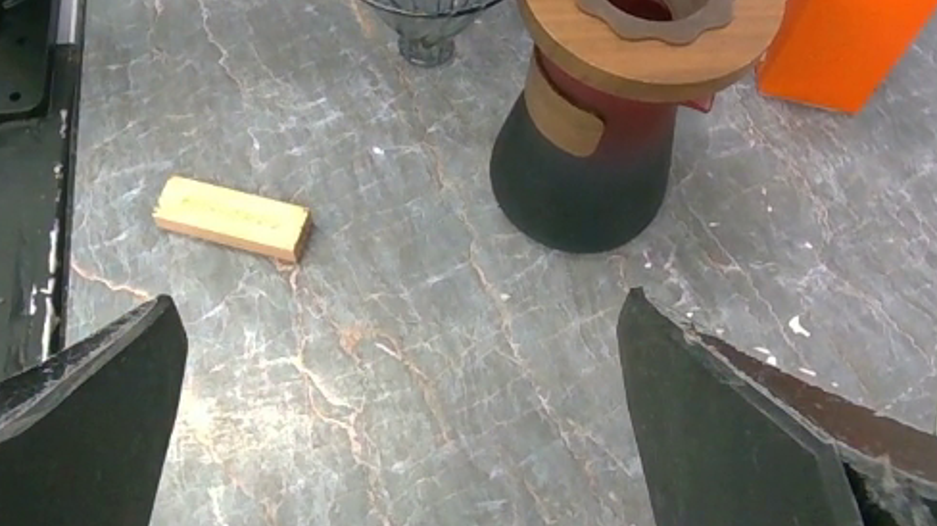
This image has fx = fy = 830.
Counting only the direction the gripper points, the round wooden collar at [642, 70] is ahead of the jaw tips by 14.4 cm.
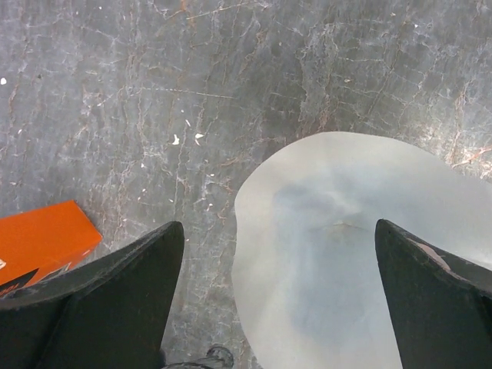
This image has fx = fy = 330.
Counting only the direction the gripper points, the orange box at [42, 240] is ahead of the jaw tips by 7.1 cm.
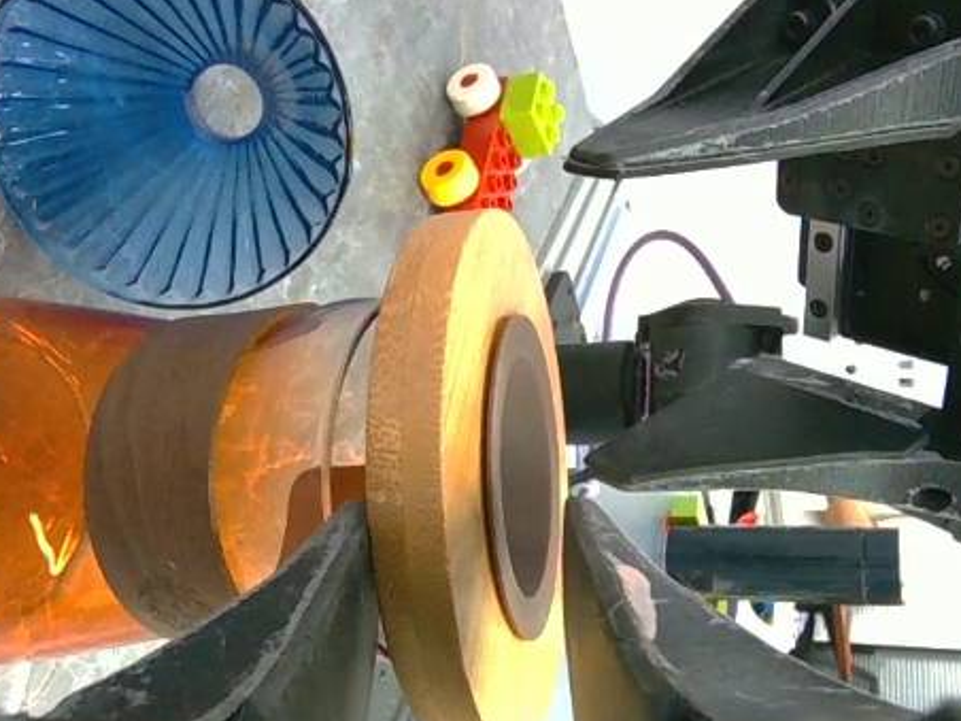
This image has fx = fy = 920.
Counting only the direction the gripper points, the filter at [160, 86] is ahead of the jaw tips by 17.8 cm.
